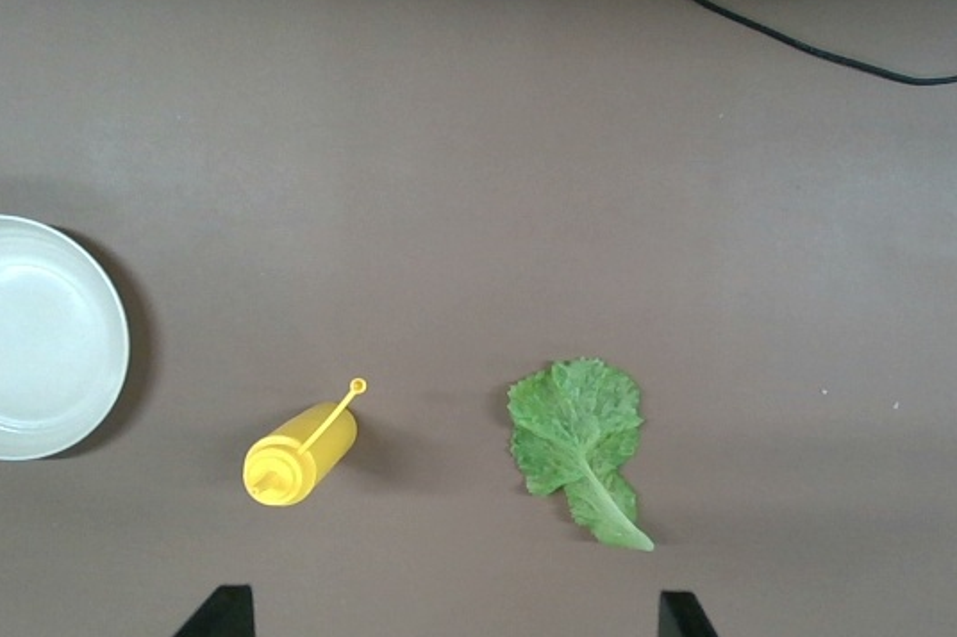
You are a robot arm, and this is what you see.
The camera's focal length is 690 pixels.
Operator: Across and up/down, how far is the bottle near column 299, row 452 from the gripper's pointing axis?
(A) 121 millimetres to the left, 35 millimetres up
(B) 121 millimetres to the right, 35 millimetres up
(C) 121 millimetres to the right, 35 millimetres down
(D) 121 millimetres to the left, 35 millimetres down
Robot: D
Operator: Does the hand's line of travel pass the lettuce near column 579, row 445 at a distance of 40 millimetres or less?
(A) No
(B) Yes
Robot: A
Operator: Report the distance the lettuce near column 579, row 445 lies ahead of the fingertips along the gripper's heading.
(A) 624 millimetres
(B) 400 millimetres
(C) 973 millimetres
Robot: B
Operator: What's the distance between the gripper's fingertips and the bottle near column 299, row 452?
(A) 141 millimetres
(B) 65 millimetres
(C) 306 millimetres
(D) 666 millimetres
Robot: C
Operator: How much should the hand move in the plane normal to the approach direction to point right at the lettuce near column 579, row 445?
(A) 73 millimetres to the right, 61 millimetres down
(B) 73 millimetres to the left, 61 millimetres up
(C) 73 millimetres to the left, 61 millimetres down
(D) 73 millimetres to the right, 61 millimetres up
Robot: A
